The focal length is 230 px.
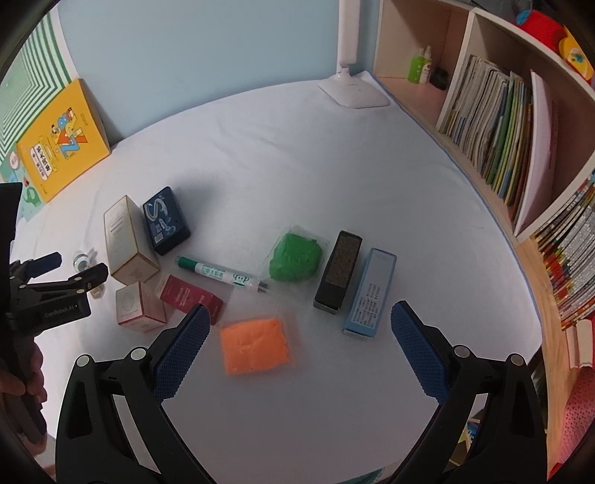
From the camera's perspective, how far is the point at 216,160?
0.317m

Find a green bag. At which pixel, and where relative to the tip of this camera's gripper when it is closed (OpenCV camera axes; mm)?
[295,256], offset (-6, -23, 97)

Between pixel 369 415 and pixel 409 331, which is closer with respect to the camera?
pixel 409 331

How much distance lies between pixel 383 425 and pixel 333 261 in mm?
175

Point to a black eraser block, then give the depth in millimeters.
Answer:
[338,269], 206 millimeters

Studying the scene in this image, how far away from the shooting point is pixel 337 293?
0.196 meters

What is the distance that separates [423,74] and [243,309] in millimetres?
718

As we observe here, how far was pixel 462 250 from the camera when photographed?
235mm

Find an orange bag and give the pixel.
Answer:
(255, 344)

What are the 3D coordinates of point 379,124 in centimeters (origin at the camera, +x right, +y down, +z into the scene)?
(13.9, -20.9, 34.8)

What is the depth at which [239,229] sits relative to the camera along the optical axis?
10.22 inches

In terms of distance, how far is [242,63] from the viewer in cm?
37.9

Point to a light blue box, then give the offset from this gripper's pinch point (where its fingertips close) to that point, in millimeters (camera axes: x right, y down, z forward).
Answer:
[369, 293], offset (60, 8, 62)

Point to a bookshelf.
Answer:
[501,134]

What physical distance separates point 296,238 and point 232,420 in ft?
0.653

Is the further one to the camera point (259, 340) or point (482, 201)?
point (482, 201)

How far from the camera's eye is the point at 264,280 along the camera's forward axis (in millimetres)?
230

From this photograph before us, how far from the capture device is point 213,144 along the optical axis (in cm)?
33.8

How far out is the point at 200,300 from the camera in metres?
0.196

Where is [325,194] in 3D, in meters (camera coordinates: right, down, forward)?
(0.031, -0.060, 0.277)

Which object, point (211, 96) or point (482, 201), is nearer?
point (482, 201)

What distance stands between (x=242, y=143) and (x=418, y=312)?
34.1 centimetres
